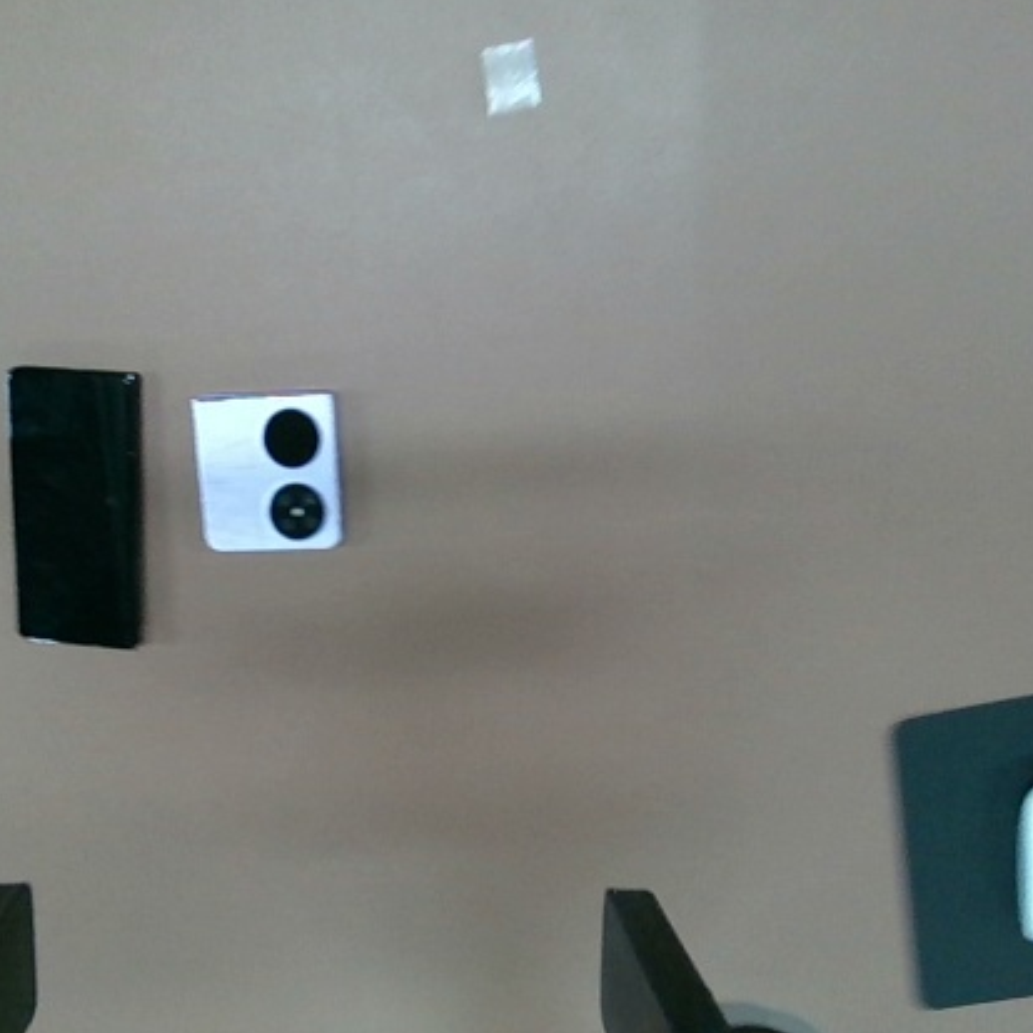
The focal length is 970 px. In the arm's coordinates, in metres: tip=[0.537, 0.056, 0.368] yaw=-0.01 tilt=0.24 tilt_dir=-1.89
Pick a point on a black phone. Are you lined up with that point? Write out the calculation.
Black phone: at (71, 420)
Spot straight below the gripper: (410, 444)
Gap right in the image: about -0.182 m
Gap up in the image: about 0.017 m
Image right, in the arm's axes = (cos(yaw), sin(yaw)) = (cos(-0.01), sin(-0.01)) = (1.000, -0.010)
Image up, in the arm's axes = (-sin(yaw), cos(yaw)) = (0.010, 1.000)
Move = gap right * image right + gap up * image up = -0.182 * (1.000, -0.010) + 0.017 * (0.010, 1.000) = (-0.182, 0.019) m
Target = tip + move = (0.537, 0.056) + (-0.182, 0.019) = (0.355, 0.075) m
Length of the move = sqrt((-0.182)^2 + 0.019^2) = 0.183 m
Lined up (within 0.02 m)? 0.183 >= 0.02, so no
